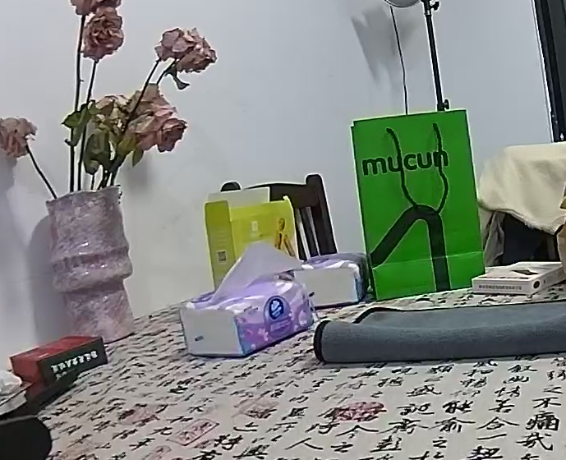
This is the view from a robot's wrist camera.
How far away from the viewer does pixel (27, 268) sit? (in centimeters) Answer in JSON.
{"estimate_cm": 95.9}
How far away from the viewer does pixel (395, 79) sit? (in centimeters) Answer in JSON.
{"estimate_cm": 234.0}
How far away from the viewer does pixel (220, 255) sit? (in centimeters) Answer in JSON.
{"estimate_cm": 96.6}
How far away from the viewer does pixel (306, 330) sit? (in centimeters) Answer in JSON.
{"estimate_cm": 77.3}
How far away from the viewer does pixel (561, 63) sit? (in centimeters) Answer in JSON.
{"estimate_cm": 217.2}
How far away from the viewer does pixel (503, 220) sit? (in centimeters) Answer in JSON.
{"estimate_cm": 170.0}
